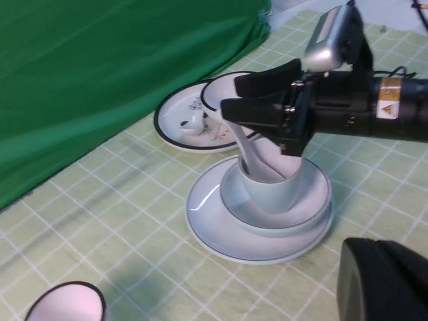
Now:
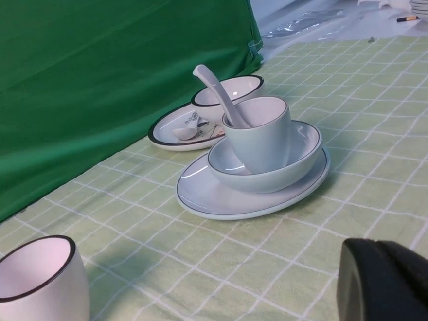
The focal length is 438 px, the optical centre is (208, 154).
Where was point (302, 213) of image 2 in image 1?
[304, 262]
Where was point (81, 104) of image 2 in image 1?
[89, 85]
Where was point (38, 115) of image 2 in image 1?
[46, 99]
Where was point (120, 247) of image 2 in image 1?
[133, 266]
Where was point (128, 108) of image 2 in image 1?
[134, 86]
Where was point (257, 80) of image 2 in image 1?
hidden
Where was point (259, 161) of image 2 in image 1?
[270, 206]
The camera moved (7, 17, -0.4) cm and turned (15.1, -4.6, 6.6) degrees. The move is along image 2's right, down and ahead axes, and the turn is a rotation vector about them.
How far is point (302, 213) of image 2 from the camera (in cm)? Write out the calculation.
In image 1: (304, 262)
Lens distortion: small
Corrected for the turn = (304, 262) rotated by (-15.1, 4.6, -6.6) degrees = (375, 384)
Disparity in y = 384 − 213 = 171 px
Pixels from centre = 384 − 154 = 230 px
Depth = (focal length × move down − pixels from centre × move ahead) ÷ disparity = (438 × 17 − 230 × (-0.4)) ÷ 171 = (7446 − (-92)) ÷ 171 = 7538 ÷ 171 = 44.1 cm
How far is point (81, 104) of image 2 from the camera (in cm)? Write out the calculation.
In image 1: (89, 85)
Lens distortion: small
Corrected for the turn = (89, 85) rotated by (-15.1, 4.6, -6.6) degrees = (126, 213)
Disparity in y = 213 − 104 = 109 px
Pixels from centre = 213 − 154 = 59 px
Depth = (focal length × move down − pixels from centre × move ahead) ÷ disparity = (438 × 17 − 59 × (-0.4)) ÷ 109 = (7446 − (-23.6)) ÷ 109 = 7469.6 ÷ 109 = 68.5 cm
